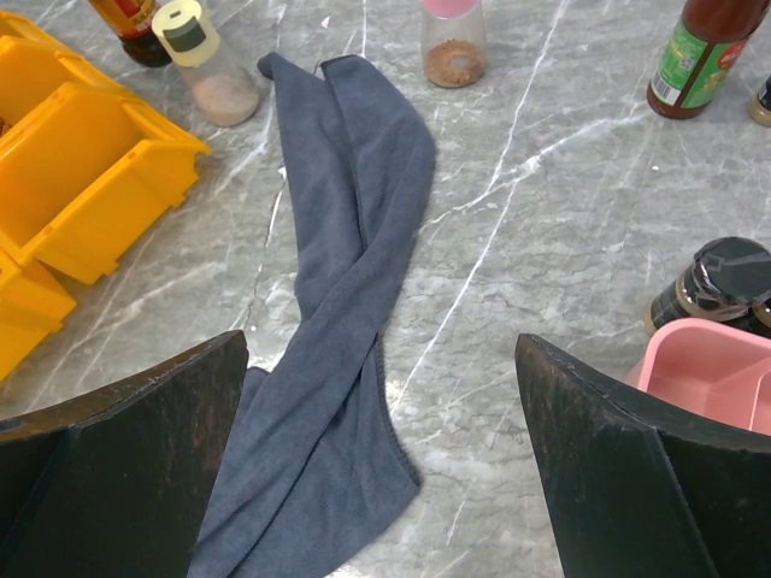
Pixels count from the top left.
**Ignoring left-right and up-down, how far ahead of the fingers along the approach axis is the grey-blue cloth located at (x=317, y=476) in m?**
Approx. 0.031 meters.

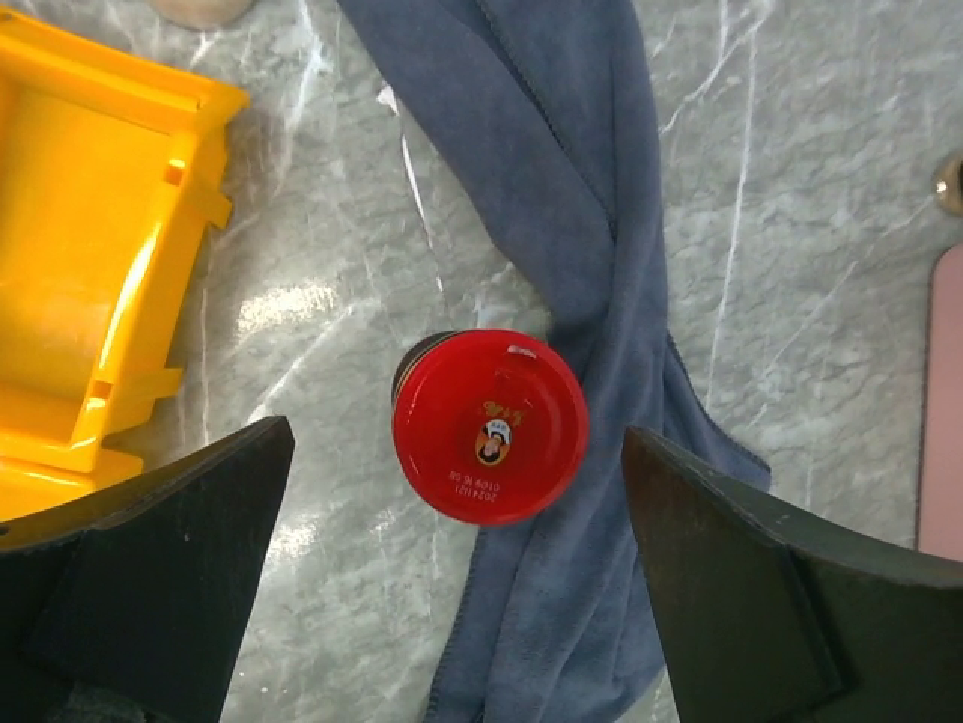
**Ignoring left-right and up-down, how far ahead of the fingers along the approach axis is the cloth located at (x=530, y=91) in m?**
Approx. 0.235 meters.

